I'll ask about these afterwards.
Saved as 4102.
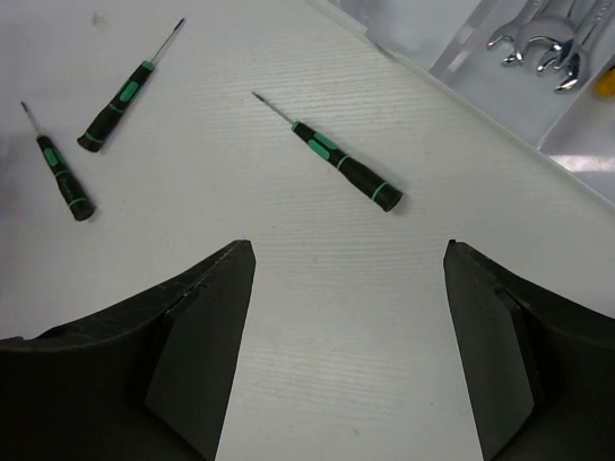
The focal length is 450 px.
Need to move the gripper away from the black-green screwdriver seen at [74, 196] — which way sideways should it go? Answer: right
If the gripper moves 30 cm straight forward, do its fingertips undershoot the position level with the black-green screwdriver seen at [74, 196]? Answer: No.
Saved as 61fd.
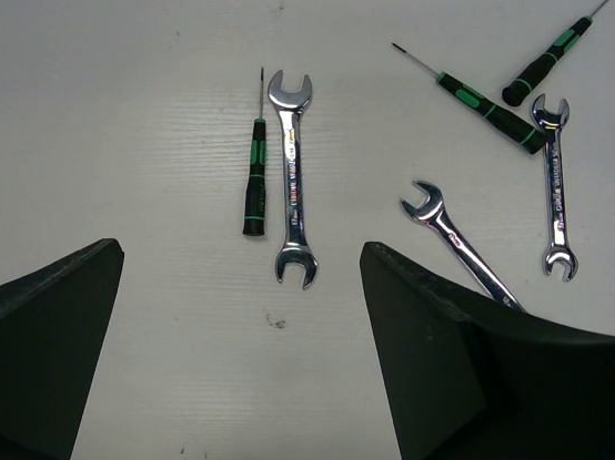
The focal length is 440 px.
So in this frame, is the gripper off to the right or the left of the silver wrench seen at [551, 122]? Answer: left
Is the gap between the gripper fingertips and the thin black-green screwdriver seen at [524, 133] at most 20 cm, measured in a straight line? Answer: No.
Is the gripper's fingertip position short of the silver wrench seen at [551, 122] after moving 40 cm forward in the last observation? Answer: No.
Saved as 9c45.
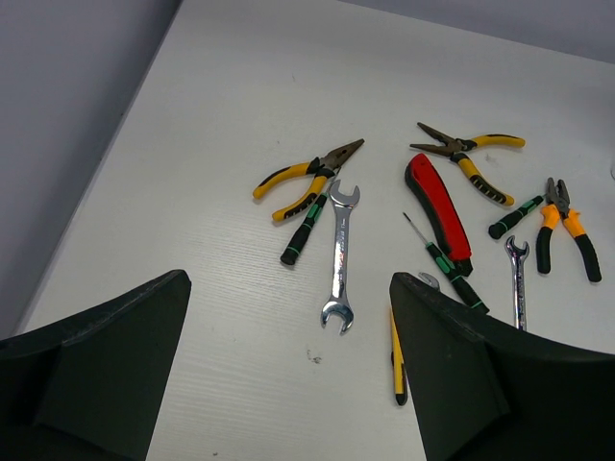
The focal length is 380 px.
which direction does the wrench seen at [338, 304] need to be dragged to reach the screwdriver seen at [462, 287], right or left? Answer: right
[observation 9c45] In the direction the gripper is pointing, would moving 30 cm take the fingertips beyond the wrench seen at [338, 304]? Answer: Yes.
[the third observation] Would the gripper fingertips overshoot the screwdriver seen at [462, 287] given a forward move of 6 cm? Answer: No.
